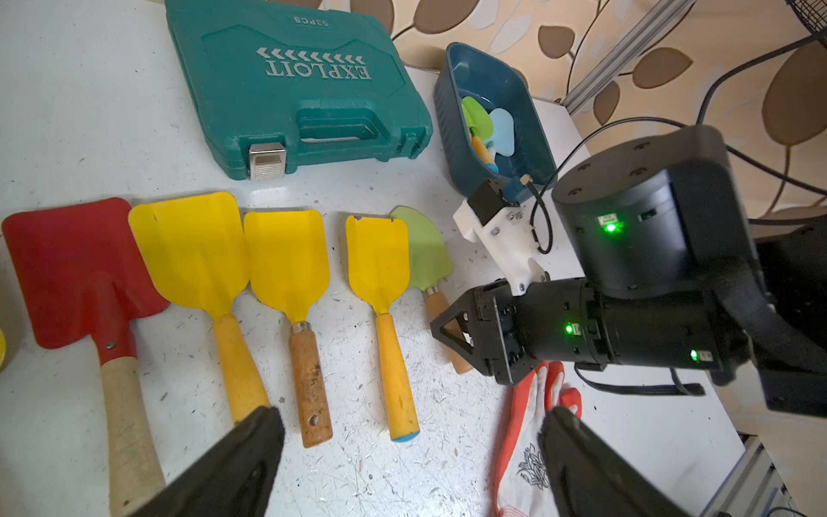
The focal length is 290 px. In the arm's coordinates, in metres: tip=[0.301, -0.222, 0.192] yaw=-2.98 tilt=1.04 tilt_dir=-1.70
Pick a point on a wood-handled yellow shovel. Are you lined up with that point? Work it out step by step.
Wood-handled yellow shovel: pixel (288, 260)
Where the gripper would land if lowered straight down: (321, 424)
Gap right in the image ≈ -0.046 m
Gap up in the image ≈ 0.126 m
Image right, in the arm's axes = (cos(yaw), sin(yaw)) = (cos(-2.98), sin(-2.98)) = (-0.987, -0.161)
Image up, in the arm's axes = (-sin(yaw), cos(yaw)) = (0.161, -0.987)
Move = gap right × image right + gap up × image up = -0.046 × (-0.987, -0.161) + 0.126 × (0.161, -0.987) = (0.066, -0.117) m
Goal = tip + move = (0.301, -0.222) + (0.066, -0.117) = (0.367, -0.339) m
Distance to move = √(0.066² + (-0.117)²) = 0.134 m
Lined up (within 0.02 m)? 0.134 ≥ 0.02, so no
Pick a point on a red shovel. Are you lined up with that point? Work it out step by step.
Red shovel: pixel (76, 268)
Where the gripper would land if lowered straight down: (321, 424)
Gap right in the image ≈ -0.183 m
Gap up in the image ≈ 0.092 m
Image right, in the arm's axes = (cos(yaw), sin(yaw)) = (cos(-2.98), sin(-2.98)) = (-0.987, -0.161)
Image up, in the arm's axes = (-sin(yaw), cos(yaw)) = (0.161, -0.987)
Move = gap right × image right + gap up × image up = -0.183 × (-0.987, -0.161) + 0.092 × (0.161, -0.987) = (0.195, -0.061) m
Goal = tip + move = (0.301, -0.222) + (0.195, -0.061) = (0.496, -0.283) m
Distance to move = √(0.195² + (-0.061)²) = 0.204 m
Lined up (within 0.02 m)? 0.204 ≥ 0.02, so no
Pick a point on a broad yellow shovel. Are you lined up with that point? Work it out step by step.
Broad yellow shovel: pixel (193, 250)
Where the gripper would land if lowered straight down: (321, 424)
Gap right in the image ≈ -0.119 m
Gap up in the image ≈ 0.119 m
Image right, in the arm's axes = (cos(yaw), sin(yaw)) = (cos(-2.98), sin(-2.98)) = (-0.987, -0.161)
Image up, in the arm's axes = (-sin(yaw), cos(yaw)) = (0.161, -0.987)
Move = gap right × image right + gap up × image up = -0.119 × (-0.987, -0.161) + 0.119 × (0.161, -0.987) = (0.137, -0.098) m
Goal = tip + move = (0.301, -0.222) + (0.137, -0.098) = (0.438, -0.320) m
Distance to move = √(0.137² + (-0.098)²) = 0.168 m
Lined up (within 0.02 m)? 0.168 ≥ 0.02, so no
